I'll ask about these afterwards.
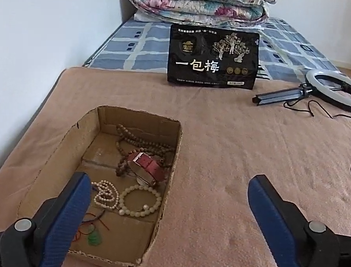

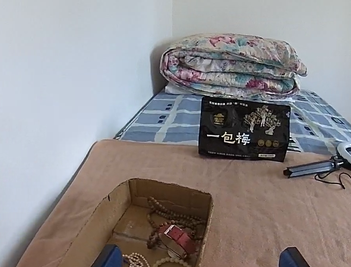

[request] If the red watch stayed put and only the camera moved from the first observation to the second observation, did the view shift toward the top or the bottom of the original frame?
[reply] The top.
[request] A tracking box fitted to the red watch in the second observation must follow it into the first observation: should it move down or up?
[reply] Up.
